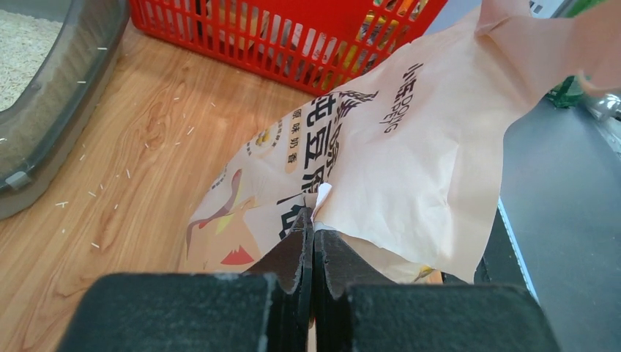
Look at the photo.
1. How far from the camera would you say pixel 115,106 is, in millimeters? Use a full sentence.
From where the picture was taken, pixel 115,106 is about 386 mm away.
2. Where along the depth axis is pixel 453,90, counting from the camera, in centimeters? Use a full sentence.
The camera sees pixel 453,90 at a depth of 14.4 cm.
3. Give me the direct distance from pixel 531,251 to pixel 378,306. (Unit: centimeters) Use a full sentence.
The actual distance between pixel 531,251 and pixel 378,306 is close to 50.8 cm.
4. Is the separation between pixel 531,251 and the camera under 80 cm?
Yes.
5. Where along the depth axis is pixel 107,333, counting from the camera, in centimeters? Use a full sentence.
The camera is separated from pixel 107,333 by 3.0 cm.
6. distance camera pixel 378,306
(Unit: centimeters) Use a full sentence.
The distance from the camera to pixel 378,306 is 3.2 cm.
